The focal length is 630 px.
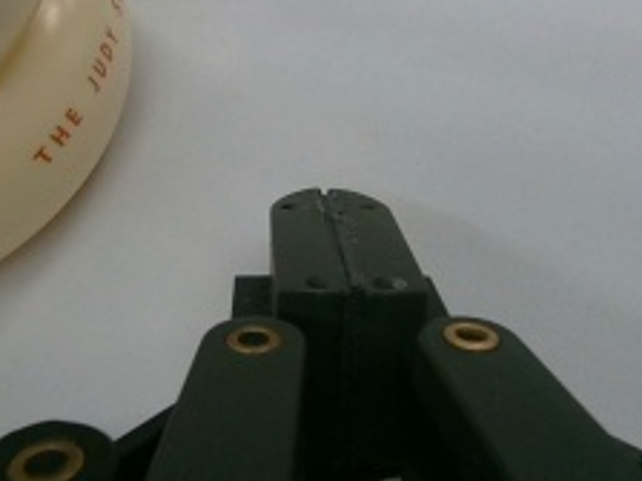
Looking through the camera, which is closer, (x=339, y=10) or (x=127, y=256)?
(x=127, y=256)

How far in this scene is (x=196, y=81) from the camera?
0.14 m

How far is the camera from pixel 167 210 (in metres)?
0.12

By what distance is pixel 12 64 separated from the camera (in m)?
0.10

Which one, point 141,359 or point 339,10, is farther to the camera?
point 339,10

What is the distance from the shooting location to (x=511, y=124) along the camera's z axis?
123 millimetres

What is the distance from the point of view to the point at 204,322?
0.362ft

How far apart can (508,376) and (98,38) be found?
93mm

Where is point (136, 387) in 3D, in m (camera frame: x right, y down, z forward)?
(-0.032, 0.026, 0.105)

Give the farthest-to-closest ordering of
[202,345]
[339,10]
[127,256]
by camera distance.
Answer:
[339,10] > [127,256] > [202,345]

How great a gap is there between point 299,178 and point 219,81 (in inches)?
1.33

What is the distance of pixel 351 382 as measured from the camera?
7.8 cm

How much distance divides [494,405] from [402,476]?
23 mm

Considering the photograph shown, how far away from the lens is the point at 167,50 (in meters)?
0.15

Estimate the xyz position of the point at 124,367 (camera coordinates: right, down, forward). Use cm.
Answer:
(-3.5, 2.3, 10.8)

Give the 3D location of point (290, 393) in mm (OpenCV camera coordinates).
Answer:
(-3, 15, 62)

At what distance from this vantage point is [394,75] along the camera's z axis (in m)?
0.13

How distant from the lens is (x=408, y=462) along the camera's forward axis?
78 mm

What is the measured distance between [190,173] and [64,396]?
5.0 centimetres

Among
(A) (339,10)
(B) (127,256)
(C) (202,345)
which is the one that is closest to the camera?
(C) (202,345)

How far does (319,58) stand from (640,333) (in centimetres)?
8.4

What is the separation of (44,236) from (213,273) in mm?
38
